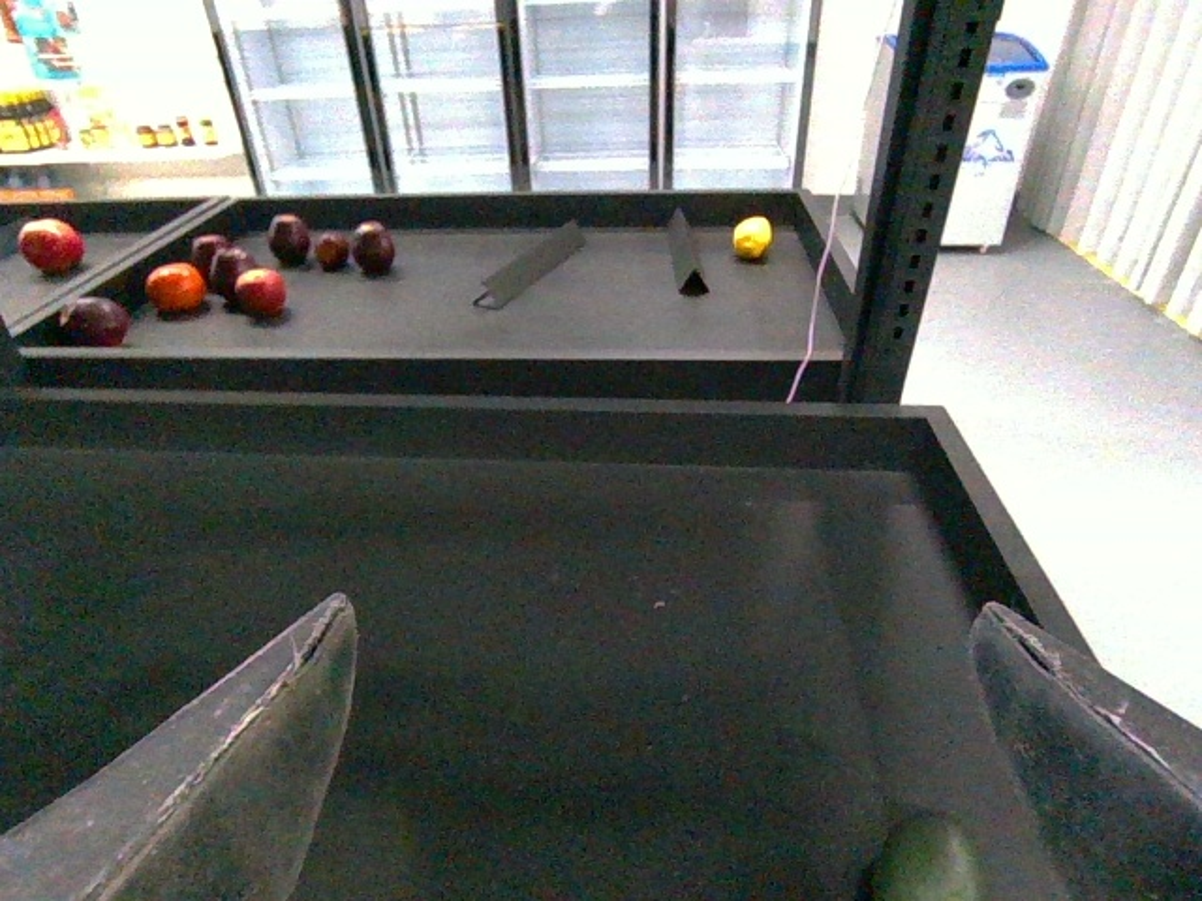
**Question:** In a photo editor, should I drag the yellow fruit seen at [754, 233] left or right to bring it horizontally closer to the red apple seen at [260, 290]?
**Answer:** left

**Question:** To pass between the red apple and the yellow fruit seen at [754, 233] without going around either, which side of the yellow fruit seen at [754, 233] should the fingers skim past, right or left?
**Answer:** left

